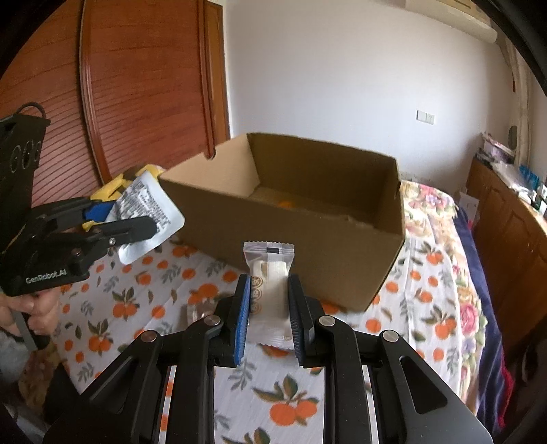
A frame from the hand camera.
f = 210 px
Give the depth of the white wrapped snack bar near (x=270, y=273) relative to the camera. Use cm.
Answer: 11.8 centimetres
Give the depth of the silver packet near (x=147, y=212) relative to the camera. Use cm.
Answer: 14.9 centimetres
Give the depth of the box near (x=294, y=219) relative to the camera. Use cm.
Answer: 18.3 centimetres
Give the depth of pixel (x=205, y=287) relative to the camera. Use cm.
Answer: 26.2 centimetres
